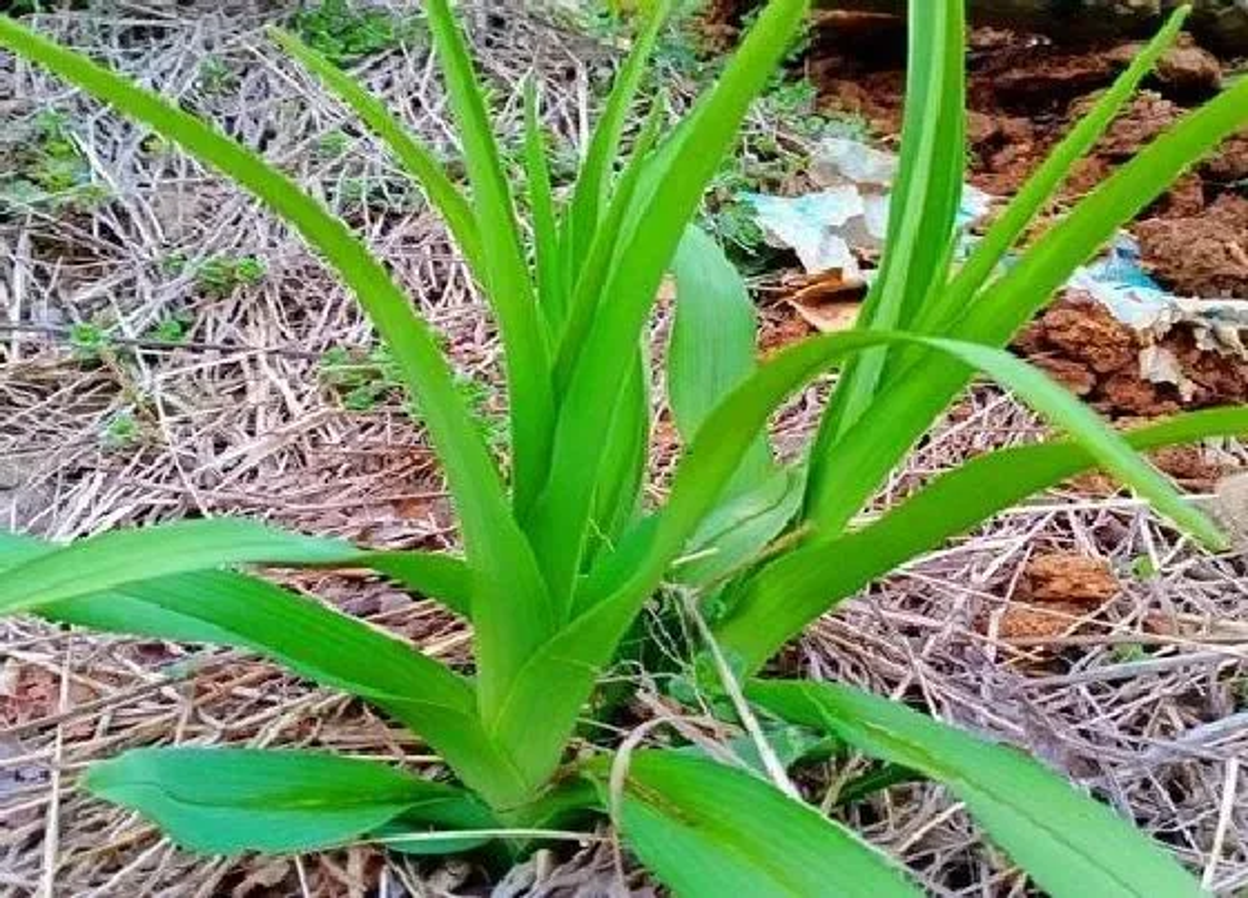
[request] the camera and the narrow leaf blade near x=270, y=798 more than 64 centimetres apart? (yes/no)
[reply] yes
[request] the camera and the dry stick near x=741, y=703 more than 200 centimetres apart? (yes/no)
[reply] no
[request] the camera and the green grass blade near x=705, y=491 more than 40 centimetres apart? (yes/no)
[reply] yes
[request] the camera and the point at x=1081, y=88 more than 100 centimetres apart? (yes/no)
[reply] yes
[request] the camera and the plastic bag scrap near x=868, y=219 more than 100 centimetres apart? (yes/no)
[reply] yes
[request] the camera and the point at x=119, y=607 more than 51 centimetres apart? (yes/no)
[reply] yes
